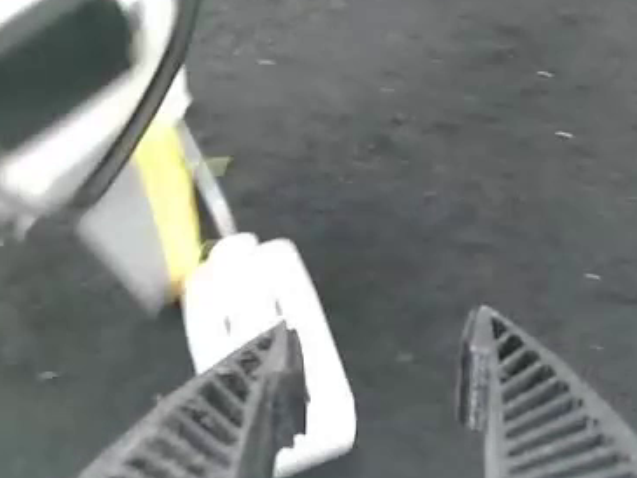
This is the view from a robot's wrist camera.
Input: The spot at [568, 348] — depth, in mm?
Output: ~196 mm
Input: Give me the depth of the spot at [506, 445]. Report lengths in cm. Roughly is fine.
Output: ~10 cm
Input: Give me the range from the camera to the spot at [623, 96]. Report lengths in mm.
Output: ~233 mm
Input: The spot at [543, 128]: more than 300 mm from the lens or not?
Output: no
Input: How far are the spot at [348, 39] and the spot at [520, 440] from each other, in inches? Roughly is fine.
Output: ~7 in
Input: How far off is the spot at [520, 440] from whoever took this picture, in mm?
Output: ~99 mm
